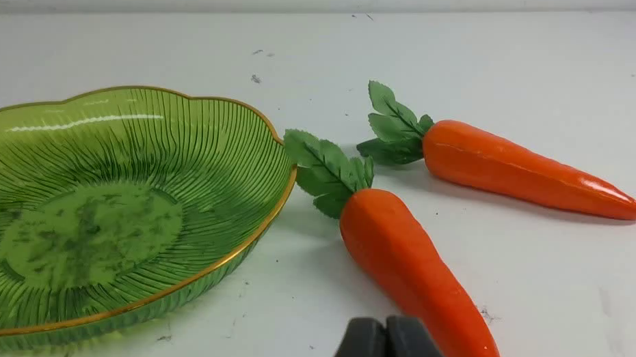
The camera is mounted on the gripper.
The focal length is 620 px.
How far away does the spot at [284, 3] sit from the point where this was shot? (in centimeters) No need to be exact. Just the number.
74
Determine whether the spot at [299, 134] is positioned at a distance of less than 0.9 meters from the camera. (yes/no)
yes
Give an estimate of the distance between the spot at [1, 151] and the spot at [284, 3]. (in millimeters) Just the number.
400
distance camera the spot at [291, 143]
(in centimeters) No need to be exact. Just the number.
38
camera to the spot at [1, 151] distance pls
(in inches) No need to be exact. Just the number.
17
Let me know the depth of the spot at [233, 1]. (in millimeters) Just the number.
738
